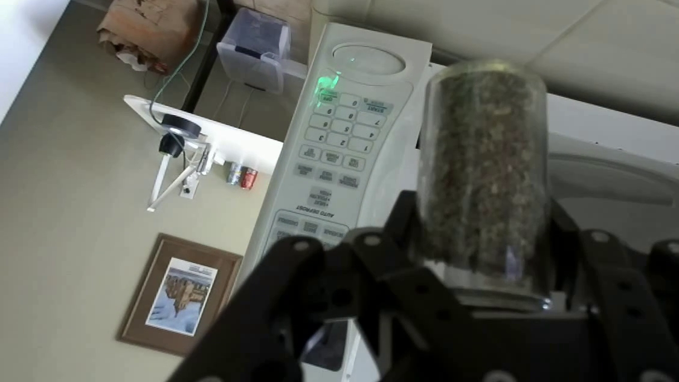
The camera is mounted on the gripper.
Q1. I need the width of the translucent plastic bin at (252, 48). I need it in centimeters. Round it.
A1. approximately 33 cm

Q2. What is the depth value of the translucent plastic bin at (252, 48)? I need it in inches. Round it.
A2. approximately 93 in

